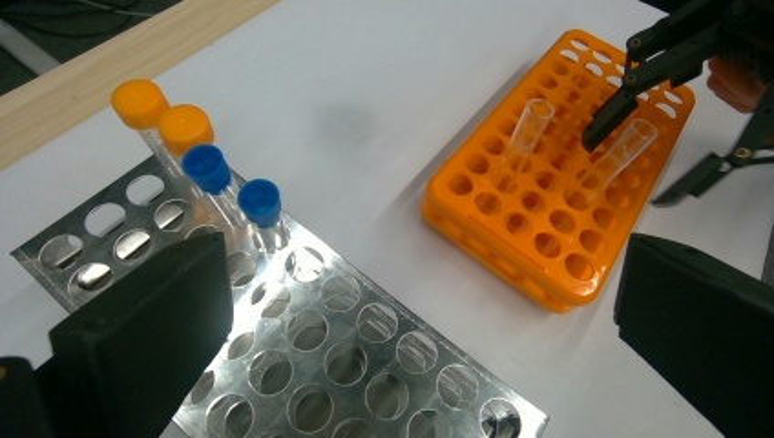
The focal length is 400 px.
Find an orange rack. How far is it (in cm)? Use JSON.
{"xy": [546, 238], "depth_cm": 25.5}
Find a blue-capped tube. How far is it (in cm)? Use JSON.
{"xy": [260, 192], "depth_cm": 16.0}
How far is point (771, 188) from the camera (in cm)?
35.3
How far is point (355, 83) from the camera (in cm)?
36.6
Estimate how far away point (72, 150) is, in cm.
30.1
